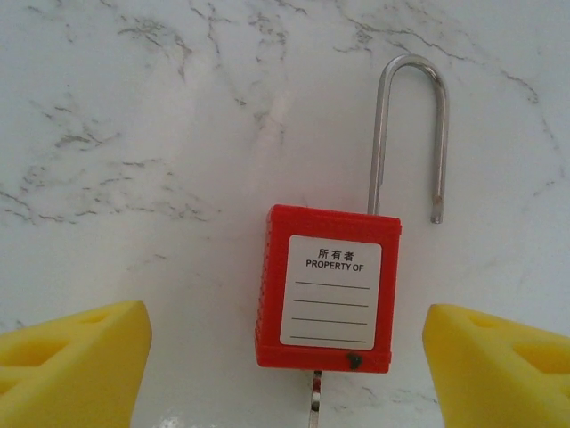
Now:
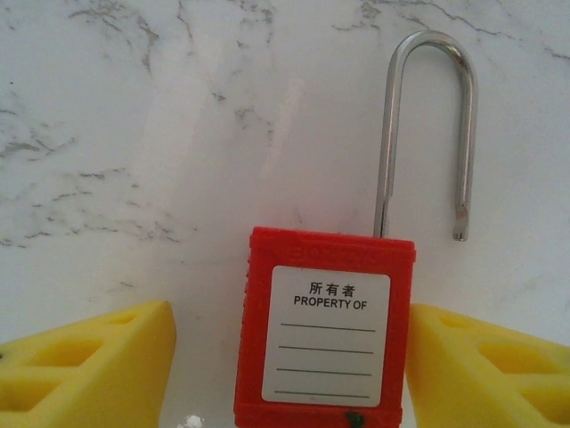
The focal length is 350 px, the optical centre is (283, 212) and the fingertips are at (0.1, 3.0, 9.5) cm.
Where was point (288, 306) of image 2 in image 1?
[301, 267]
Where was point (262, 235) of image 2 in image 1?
[281, 211]
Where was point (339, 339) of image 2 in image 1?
[342, 295]
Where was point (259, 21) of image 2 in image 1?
[274, 42]
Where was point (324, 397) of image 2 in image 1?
[330, 341]
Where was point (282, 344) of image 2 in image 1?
[296, 298]
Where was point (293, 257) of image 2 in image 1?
[306, 228]
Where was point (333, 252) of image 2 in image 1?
[337, 225]
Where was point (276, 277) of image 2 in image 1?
[292, 244]
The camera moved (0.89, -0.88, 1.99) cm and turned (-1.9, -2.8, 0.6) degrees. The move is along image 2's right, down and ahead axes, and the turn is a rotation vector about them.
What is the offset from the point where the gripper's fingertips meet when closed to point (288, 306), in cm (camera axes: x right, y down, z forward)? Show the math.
Same point in image 1: (301, 267)
Lens distortion: small
Corrected for the turn = (301, 267) rotated by (1.9, 2.8, -0.6) degrees = (319, 255)
Disparity in y = 255 - 306 = -51 px
Pixels from centre = 255 - 212 = 43 px
Depth = (focal length * move down - pixels from centre * move ahead) / disparity = (350 * (-0.88) - 43 * 1.99) / (-51) = (-308 - 85.57) / (-51) = -393.57 / (-51) = 7.7 cm
Right of the camera = (x - centre x) * depth / focal length = (288 - 283) * 7.7 / 350 = 0.1 cm
Down from the camera = (y - centre y) * depth / focal length = (306 - 212) * 7.7 / 350 = 2.1 cm
Offset = (right, down, depth) - fingertips = (0.1, 2.1, 7.7) - (0.1, 3.0, 9.5) = (0.0, -0.9, -1.8) cm
Between the fingers? maybe
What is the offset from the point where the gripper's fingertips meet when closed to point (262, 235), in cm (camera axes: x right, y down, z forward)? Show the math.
Same point in image 1: (281, 211)
Lens distortion: small
Corrected for the turn = (281, 211) rotated by (1.9, 2.8, -0.6) degrees = (298, 199)
Disparity in x = 298 - 262 = 36 px
Pixels from centre = 298 - 283 = 15 px
Depth = (focal length * move right - pixels from centre * move ahead) / disparity = (350 * 0.89 - 15 * 1.99) / 36 = (311.5 - 29.85) / 36 = 281.65 / 36 = 7.8 cm
Right of the camera = (x - centre x) * depth / focal length = (262 - 283) * 7.8 / 350 = -0.5 cm
Down from the camera = (y - centre y) * depth / focal length = (235 - 212) * 7.8 / 350 = 0.5 cm
Offset = (right, down, depth) - fingertips = (-0.5, 0.5, 7.8) - (0.1, 3.0, 9.5) = (-0.6, -2.5, -1.7) cm
Between the fingers? no
